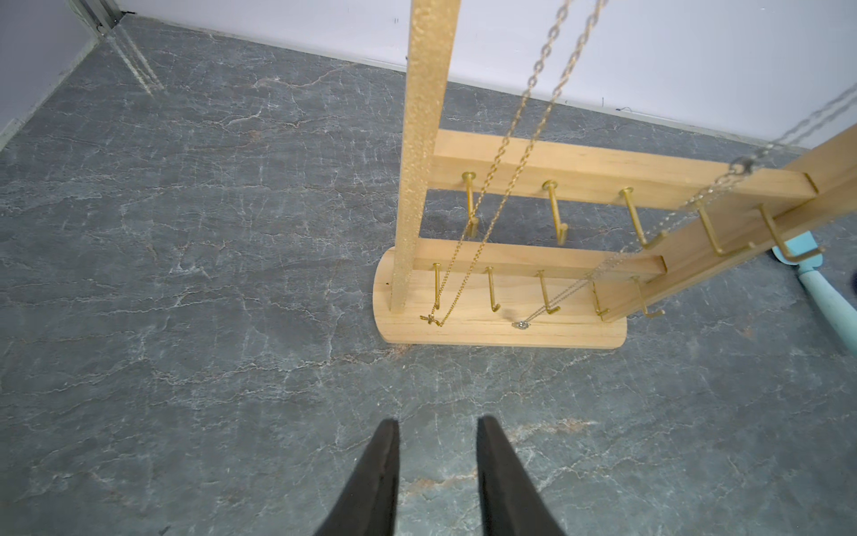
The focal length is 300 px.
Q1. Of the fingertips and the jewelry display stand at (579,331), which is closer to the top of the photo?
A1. the jewelry display stand at (579,331)

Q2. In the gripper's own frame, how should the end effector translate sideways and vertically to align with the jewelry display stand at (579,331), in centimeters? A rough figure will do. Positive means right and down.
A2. 14, 10

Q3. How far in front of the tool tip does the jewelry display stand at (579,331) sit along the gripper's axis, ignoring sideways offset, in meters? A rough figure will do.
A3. 0.17

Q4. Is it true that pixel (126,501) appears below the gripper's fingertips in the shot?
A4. yes

